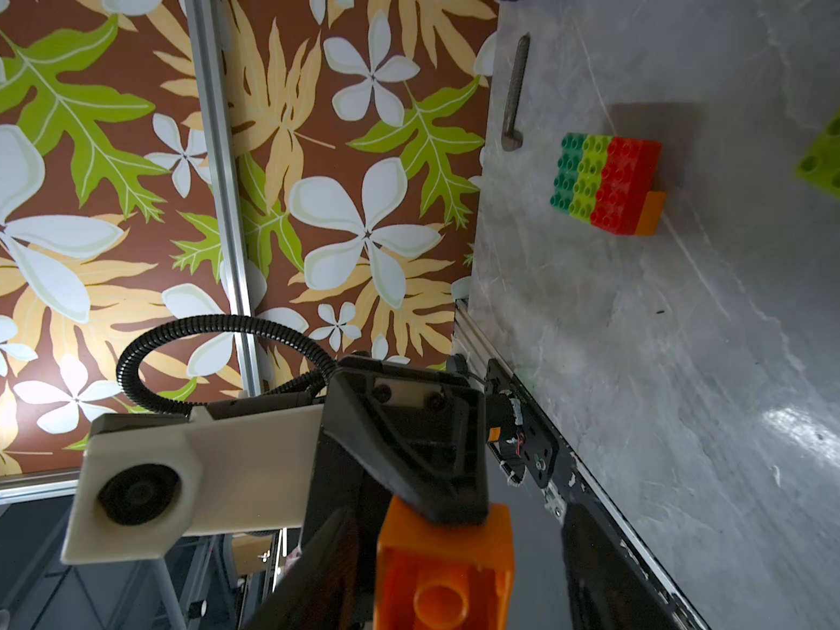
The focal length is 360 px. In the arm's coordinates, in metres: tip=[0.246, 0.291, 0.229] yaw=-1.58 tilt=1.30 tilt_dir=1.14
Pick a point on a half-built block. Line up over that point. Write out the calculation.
Half-built block: at (608, 182)
Where the gripper would land: (450, 529)
Offset right in the picture ≈ -0.156 m, after correcting for the viewing angle (in raw pixels, the point is right of the landing spot)
Offset up in the picture ≈ 0.142 m
Picture right, in the arm's axes = (cos(yaw), sin(yaw)) = (cos(-1.58), sin(-1.58)) = (-0.009, -1.000)
Picture up, in the arm's axes = (-sin(yaw), cos(yaw)) = (1.000, -0.009)
Move = offset right · picture right + offset up · picture up = -0.156 · (-0.009, -1.000) + 0.142 · (1.000, -0.009) = (0.143, 0.155) m
Goal = tip + move = (0.246, 0.291) + (0.143, 0.155) = (0.389, 0.446) m
Length of the move = √(0.143² + 0.155²) = 0.211 m
Lined up already (within 0.02 m)? 0.211 ≥ 0.02, so no
